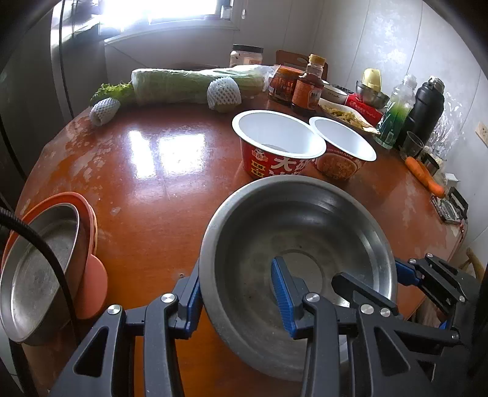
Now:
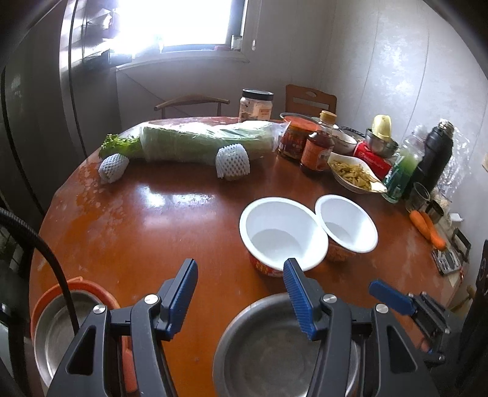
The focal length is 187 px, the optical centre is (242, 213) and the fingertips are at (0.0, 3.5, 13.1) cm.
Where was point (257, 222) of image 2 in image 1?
[251, 125]
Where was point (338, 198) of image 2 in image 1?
[332, 121]
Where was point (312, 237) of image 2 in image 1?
[309, 144]
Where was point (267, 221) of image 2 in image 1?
[262, 128]
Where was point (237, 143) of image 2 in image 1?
[228, 77]
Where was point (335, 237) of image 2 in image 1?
[333, 143]
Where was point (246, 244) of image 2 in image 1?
[241, 137]
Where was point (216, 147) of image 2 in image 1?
[207, 83]
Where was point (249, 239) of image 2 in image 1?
[243, 133]
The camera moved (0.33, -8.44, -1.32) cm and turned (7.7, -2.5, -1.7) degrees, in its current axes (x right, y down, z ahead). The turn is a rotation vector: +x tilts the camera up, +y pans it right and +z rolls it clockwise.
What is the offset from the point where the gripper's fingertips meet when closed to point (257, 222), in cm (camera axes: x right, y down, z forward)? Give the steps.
Match in image 1: (251, 125)
Lens distortion: too large to triangulate
Depth ≈ 24.9 cm
Right of the camera = (x - centre x) * depth / focal length = (257 - 242) * 24.9 / 187 = 2.0 cm
Down from the camera = (y - centre y) * depth / focal length = (222 - 213) * 24.9 / 187 = 1.2 cm
Offset = (right, down, depth) - fingertips = (2.0, 1.2, 24.9) - (0.0, 3.5, 13.1) = (2.0, -2.3, 11.8) cm
Is that point where the fingertips would close? no
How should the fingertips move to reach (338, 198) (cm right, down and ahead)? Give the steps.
Match in image 1: (332, 121)
Lens distortion: too large to triangulate
Depth ≈ 27.1 cm
Right of the camera ≈ 15.4 cm
Down from the camera ≈ -2.4 cm
Offset = (right, down, depth) - fingertips = (15.4, -2.4, 27.1) - (0.0, 3.5, 13.1) = (15.4, -5.9, 14.0) cm
Is that point where the fingertips would close? no
